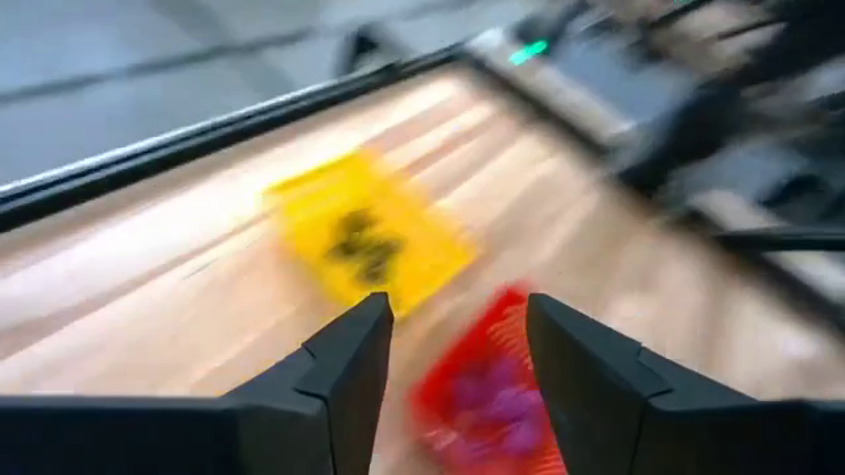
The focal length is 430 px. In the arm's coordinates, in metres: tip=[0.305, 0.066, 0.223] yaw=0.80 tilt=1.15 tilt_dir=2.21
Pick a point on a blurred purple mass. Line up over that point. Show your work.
Blurred purple mass: at (491, 397)
Spot straight below the gripper: below the picture
Gap right in the picture: about 0.122 m
Gap up in the picture: about 0.089 m
Picture right, in the arm's axes = (cos(yaw), sin(yaw)) = (cos(0.80), sin(0.80)) = (0.697, 0.717)
Picture up, in the arm's axes = (-sin(yaw), cos(yaw)) = (-0.717, 0.697)
Move = gap right * picture right + gap up * picture up = 0.122 * (0.697, 0.717) + 0.089 * (-0.717, 0.697) = (0.021, 0.150) m
Target = tip + move = (0.305, 0.066) + (0.021, 0.150) = (0.326, 0.216) m
Distance to move = sqrt(0.021^2 + 0.150^2) = 0.151 m
Lined up already (within 0.02 m)? 0.151 >= 0.02, so no
